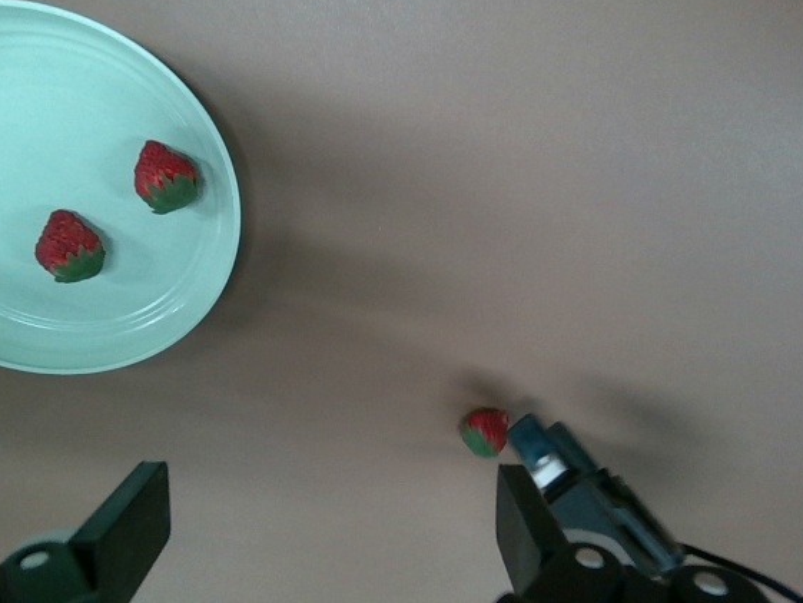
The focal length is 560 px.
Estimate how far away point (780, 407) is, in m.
0.46
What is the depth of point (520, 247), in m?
0.36
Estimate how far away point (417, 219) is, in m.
0.34
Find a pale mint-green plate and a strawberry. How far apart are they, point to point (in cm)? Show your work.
Pale mint-green plate: pixel (36, 105), depth ~ 28.2 cm
Strawberry: pixel (70, 251), depth ~ 28.7 cm
Difference across the image ~ 7.6 cm
Depth difference = 28.7 - 28.2 = 0.5 cm
Straight-line distance = sqrt(difference across the image**2 + depth difference**2) = sqrt(7.6**2 + 0.5**2) = 7.6 cm
